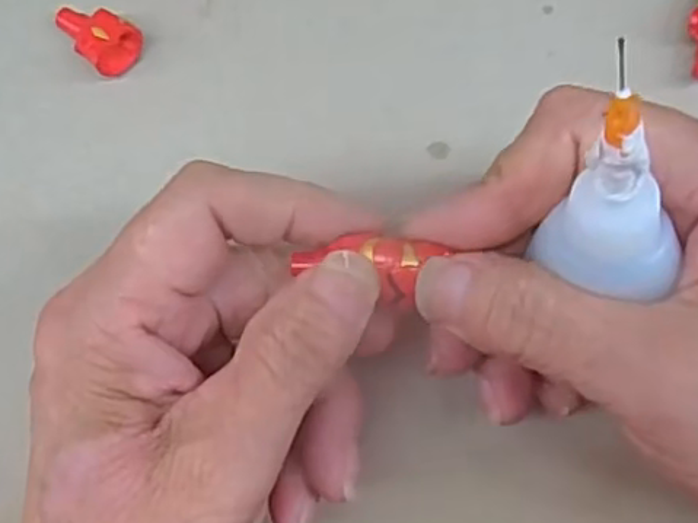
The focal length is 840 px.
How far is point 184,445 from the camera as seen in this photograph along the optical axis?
170 mm

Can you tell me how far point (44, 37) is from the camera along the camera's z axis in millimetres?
243

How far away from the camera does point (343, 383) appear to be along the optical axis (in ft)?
0.696

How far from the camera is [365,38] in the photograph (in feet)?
0.819

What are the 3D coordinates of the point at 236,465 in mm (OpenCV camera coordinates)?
(-23, 42, 171)

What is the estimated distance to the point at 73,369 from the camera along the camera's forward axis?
17.3 centimetres

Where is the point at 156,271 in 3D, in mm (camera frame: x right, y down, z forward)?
(-42, 2, 176)

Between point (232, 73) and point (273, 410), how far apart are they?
0.372 feet

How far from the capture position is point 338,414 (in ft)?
0.689

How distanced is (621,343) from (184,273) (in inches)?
3.57

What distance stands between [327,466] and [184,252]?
6.6 centimetres

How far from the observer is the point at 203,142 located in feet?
0.809

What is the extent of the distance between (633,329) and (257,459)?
0.263 ft

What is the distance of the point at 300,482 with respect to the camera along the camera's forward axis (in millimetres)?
211

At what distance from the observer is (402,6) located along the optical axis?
25.2 cm

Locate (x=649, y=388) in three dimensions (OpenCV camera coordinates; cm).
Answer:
(5.8, 2.5, 17.4)

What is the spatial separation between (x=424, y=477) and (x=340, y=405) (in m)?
0.050

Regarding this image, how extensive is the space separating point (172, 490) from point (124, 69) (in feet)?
0.431
